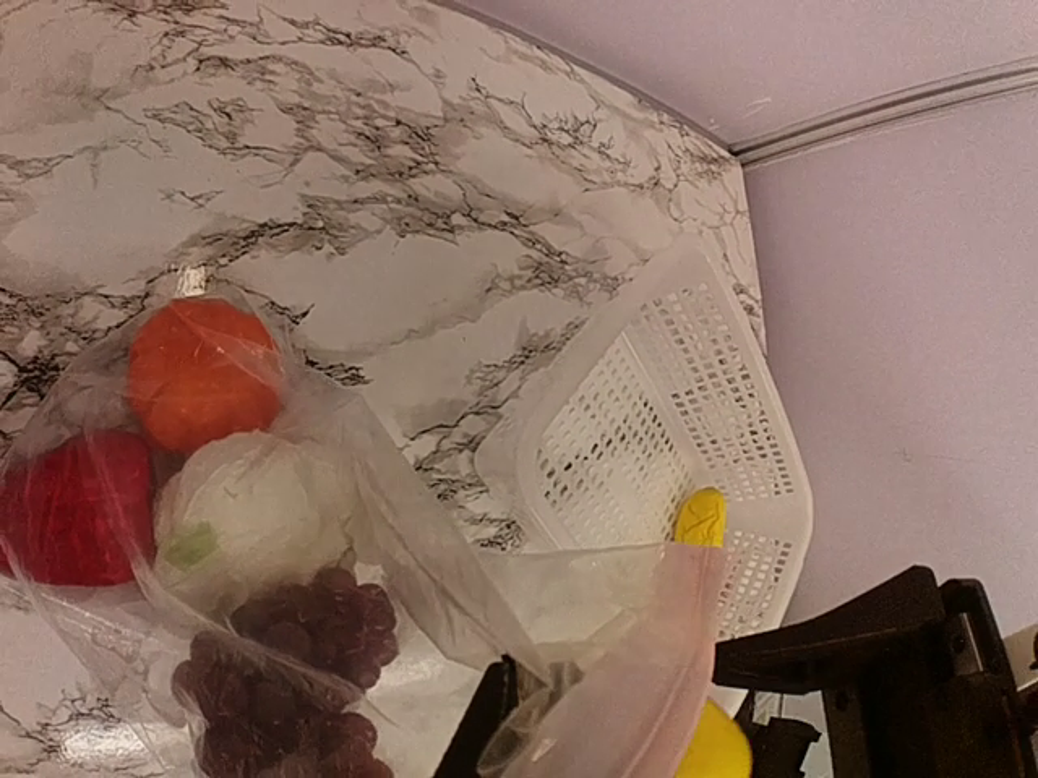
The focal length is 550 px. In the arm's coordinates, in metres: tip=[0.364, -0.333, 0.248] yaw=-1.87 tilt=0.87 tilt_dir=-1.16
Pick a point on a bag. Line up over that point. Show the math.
Bag: pixel (221, 530)
Where the gripper would land: (290, 556)
Error right in the picture ≈ -0.030 m
Error up in the picture ≈ 0.012 m
Picture right, in the arm's axes = (cos(yaw), sin(yaw)) = (cos(-1.87), sin(-1.87)) = (-0.295, -0.956)
Picture up, in the arm's axes = (-sin(yaw), cos(yaw)) = (0.956, -0.295)
Move = error right · picture right + error up · picture up = -0.030 · (-0.295, -0.956) + 0.012 · (0.956, -0.295) = (0.020, 0.025) m
Target = tip + move = (0.364, -0.333) + (0.020, 0.025) = (0.384, -0.308) m
Length of the move = √(0.020² + 0.025²) = 0.032 m
Lined up already (within 0.02 m)? 0.032 ≥ 0.02, so no
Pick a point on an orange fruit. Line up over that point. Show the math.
Orange fruit: pixel (203, 380)
Where the gripper would land: (290, 556)
Error right in the picture ≈ -0.035 m
Error up in the picture ≈ 0.075 m
Picture right, in the arm's axes = (cos(yaw), sin(yaw)) = (cos(-1.87), sin(-1.87)) = (-0.295, -0.956)
Picture up, in the arm's axes = (-sin(yaw), cos(yaw)) = (0.956, -0.295)
Move = error right · picture right + error up · picture up = -0.035 · (-0.295, -0.956) + 0.075 · (0.956, -0.295) = (0.082, 0.011) m
Target = tip + move = (0.364, -0.333) + (0.082, 0.011) = (0.446, -0.322) m
Length of the move = √(0.082² + 0.011²) = 0.083 m
Lined up already (within 0.02 m)? 0.083 ≥ 0.02, so no
